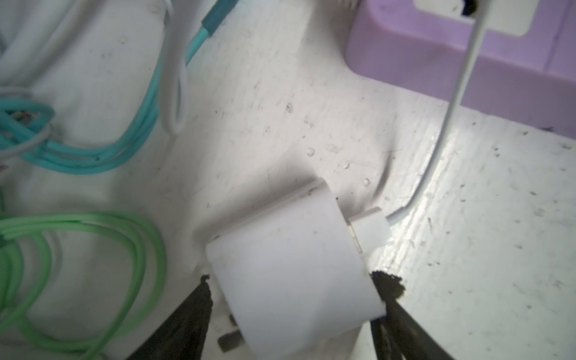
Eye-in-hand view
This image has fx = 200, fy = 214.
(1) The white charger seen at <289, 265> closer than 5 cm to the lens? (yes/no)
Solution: no
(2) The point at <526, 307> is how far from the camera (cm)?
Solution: 9.1 cm
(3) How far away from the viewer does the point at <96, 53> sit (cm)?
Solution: 10.3 cm
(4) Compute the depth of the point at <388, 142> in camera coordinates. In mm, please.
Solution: 92 mm
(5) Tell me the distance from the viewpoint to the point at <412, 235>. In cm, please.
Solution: 9.4 cm
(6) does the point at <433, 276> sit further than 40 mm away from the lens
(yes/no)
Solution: yes
